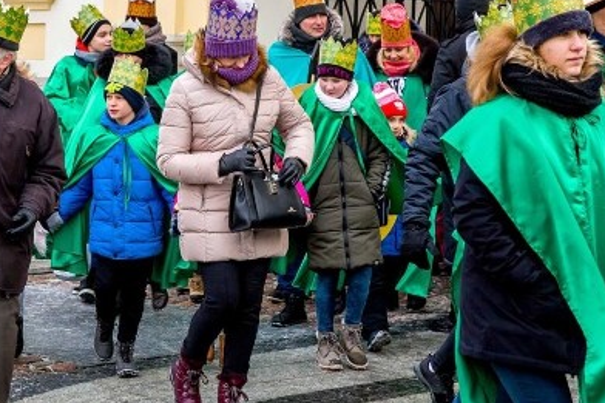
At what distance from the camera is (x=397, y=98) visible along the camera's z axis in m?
8.93

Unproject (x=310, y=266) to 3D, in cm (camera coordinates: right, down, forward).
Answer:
(4, 33, 823)

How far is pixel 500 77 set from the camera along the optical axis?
179 inches

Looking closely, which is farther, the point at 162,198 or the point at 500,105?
the point at 162,198

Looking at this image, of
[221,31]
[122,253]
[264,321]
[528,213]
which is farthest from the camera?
[264,321]

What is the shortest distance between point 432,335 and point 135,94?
224 centimetres

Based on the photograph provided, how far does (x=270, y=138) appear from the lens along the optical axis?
23.5ft

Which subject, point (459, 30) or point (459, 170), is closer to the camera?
point (459, 170)

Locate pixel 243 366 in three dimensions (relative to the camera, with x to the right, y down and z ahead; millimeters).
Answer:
(-252, 696, 6876)

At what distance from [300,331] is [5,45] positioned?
3.25 meters

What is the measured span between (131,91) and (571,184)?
4.38 metres

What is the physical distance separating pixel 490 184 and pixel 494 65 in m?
0.38

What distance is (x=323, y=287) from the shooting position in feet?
26.9

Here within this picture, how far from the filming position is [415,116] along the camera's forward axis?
400 inches

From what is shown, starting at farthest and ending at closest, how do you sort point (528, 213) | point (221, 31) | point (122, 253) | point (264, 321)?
point (264, 321) > point (122, 253) > point (221, 31) > point (528, 213)

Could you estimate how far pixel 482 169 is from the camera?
4.40 m

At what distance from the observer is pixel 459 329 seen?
15.1 ft

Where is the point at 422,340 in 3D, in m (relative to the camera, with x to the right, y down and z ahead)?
(0.66, 0.77, 9.10)

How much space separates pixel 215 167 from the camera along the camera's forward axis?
678 centimetres

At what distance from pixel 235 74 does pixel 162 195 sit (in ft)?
5.22

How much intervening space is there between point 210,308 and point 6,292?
847 mm

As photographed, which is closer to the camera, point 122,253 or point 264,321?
point 122,253

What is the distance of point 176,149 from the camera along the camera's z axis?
689cm
